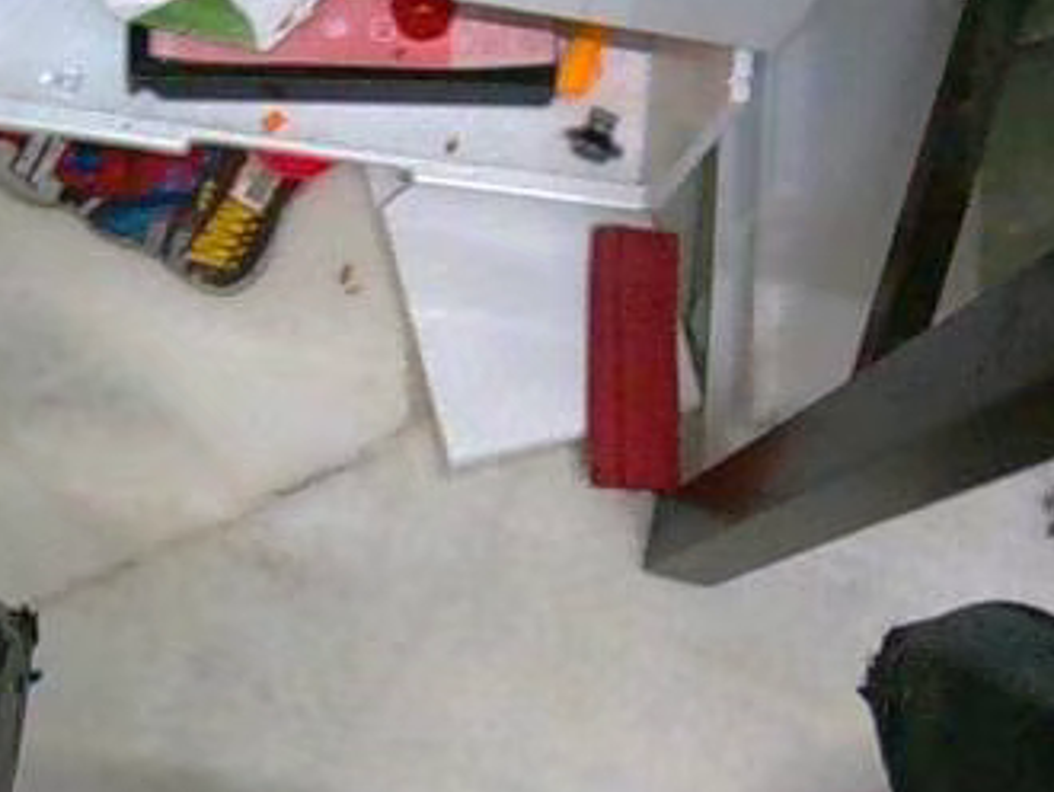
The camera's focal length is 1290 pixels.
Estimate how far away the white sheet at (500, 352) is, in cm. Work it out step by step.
Real size ≈ 14.0 cm
Opposite edges: (488, 459), (518, 195)
Apparent size = √((518 - 488)² + (459 - 195)²) = 266 px
Depth = focal length · real size / apparent size = 1290 · 14.0 / 266 = 67.9 cm
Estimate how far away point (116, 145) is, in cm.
63.6
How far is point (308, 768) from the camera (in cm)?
66.6
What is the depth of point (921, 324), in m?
0.469
